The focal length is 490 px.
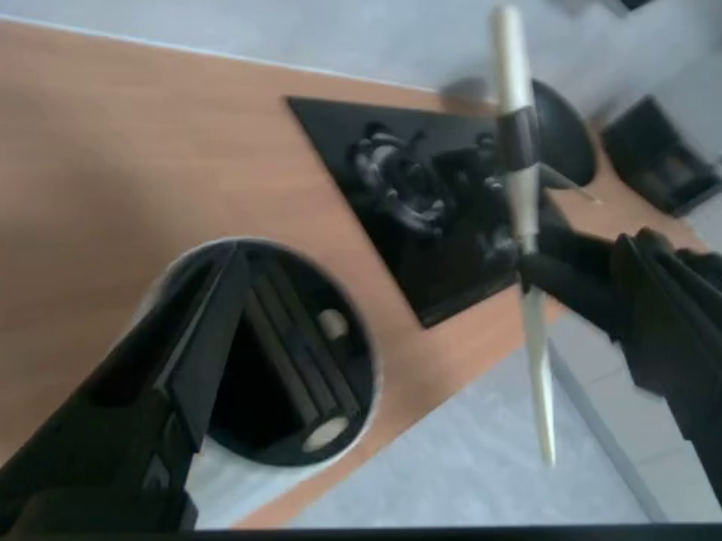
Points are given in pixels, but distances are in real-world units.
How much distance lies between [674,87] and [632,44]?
71.9 centimetres

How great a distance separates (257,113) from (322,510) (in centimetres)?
106.9

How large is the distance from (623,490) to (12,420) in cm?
242.9

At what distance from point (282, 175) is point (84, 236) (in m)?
0.25

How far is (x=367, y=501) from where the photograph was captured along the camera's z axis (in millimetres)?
1427

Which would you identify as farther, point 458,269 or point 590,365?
point 590,365

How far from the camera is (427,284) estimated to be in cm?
68.5

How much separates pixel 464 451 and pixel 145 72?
157.8 cm

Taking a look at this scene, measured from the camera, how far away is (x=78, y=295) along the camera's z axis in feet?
1.46

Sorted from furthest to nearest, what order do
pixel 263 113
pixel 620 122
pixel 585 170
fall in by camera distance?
pixel 620 122
pixel 585 170
pixel 263 113

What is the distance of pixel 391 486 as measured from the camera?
1.50 meters

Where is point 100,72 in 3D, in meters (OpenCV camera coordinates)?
(-0.287, -0.219, 0.560)

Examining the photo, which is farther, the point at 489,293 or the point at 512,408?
the point at 512,408

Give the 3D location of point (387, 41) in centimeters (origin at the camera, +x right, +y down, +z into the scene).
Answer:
(4.7, -39.2, 83.6)

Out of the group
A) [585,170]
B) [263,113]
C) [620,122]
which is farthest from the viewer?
[620,122]

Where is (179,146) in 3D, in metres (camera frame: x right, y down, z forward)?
(-0.205, -0.142, 0.575)

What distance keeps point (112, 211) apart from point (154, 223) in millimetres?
39

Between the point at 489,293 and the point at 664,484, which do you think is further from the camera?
the point at 664,484

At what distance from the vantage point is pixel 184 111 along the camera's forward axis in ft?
1.97

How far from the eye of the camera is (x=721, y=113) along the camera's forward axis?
5.866ft

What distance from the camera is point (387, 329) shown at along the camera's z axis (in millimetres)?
619

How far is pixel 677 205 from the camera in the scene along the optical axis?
1761mm

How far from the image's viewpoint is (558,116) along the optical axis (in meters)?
1.10
